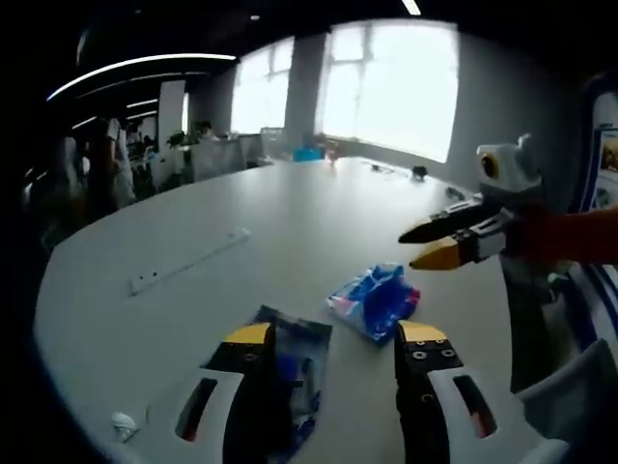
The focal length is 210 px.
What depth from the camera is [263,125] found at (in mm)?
3021

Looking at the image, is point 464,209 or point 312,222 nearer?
point 464,209

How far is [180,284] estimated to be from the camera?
27.5cm

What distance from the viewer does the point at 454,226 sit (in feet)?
0.691

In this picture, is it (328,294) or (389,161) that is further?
(389,161)

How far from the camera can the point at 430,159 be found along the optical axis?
1834 mm

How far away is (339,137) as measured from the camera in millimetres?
2378

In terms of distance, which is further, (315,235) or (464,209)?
(315,235)

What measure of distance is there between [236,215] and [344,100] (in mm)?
2382

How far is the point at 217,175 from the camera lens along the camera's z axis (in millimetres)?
1327

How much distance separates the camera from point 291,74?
2316 mm

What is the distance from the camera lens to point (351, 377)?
195mm

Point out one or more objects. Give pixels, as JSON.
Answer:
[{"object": "clear bag", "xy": [290, 372]}]

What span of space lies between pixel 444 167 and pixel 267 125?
277.4 centimetres

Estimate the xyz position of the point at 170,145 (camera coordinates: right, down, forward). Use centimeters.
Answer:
(-253.3, -146.9, 227.5)

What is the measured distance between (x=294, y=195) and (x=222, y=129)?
4331 mm

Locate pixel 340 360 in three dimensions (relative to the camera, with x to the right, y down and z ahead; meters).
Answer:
(0.013, 0.146, 0.215)

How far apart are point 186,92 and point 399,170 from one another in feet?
19.366
